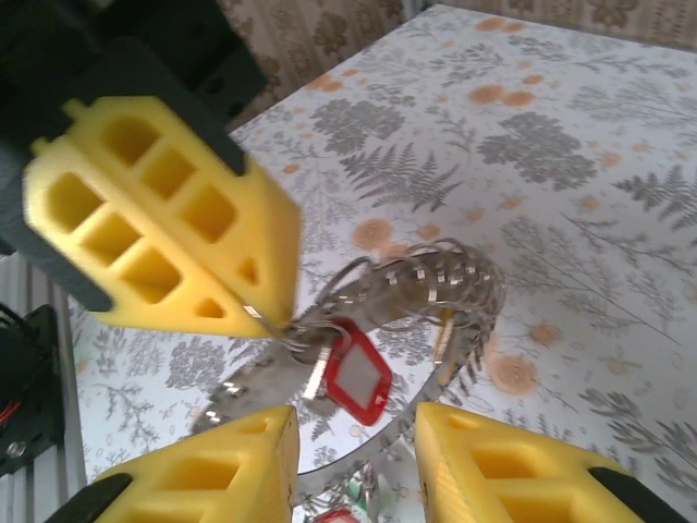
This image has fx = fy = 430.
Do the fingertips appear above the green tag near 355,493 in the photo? yes
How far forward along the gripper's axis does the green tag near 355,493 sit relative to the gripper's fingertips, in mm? 113 millimeters
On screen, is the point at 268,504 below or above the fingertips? below
